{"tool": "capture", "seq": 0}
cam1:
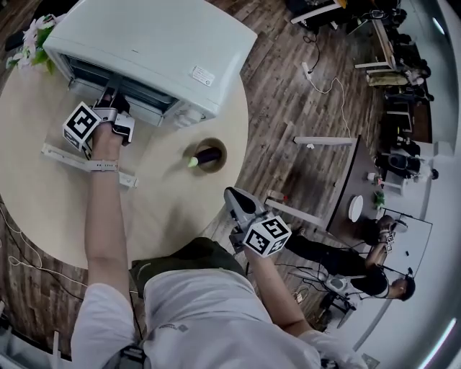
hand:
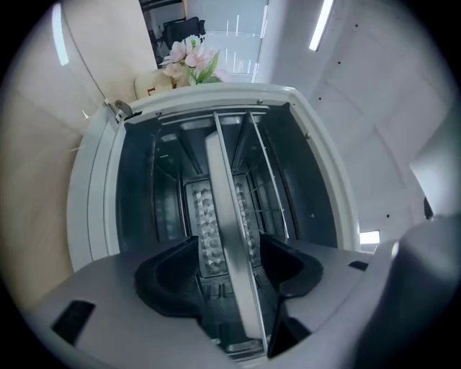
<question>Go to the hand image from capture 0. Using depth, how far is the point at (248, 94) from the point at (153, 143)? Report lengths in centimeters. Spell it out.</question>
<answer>Fifteen centimetres.</answer>
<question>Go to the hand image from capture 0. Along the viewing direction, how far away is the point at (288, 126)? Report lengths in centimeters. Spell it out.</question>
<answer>Thirteen centimetres.</answer>
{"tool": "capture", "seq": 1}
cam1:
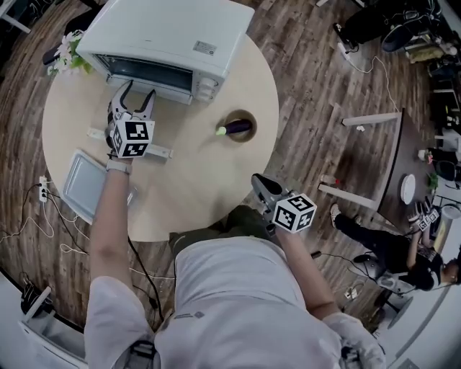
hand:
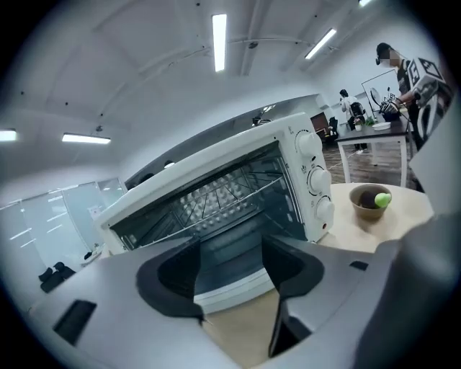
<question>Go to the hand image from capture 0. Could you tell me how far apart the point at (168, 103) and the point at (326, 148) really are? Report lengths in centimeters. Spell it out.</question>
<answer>Eighteen centimetres.</answer>
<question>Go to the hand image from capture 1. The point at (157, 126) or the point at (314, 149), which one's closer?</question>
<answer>The point at (314, 149).</answer>
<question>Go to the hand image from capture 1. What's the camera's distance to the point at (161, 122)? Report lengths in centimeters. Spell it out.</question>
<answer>Two hundred sixty-two centimetres.</answer>
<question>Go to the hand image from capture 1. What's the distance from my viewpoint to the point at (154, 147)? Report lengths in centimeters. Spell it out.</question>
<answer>Two hundred eighty-six centimetres.</answer>
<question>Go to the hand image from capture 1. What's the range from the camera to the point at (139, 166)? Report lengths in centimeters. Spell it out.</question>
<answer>Two hundred ninety-six centimetres.</answer>
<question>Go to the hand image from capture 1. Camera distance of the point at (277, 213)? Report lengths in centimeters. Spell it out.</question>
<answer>Twenty-nine centimetres.</answer>
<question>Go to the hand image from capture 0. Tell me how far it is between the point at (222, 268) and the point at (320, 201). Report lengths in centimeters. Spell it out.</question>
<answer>Thirty centimetres.</answer>
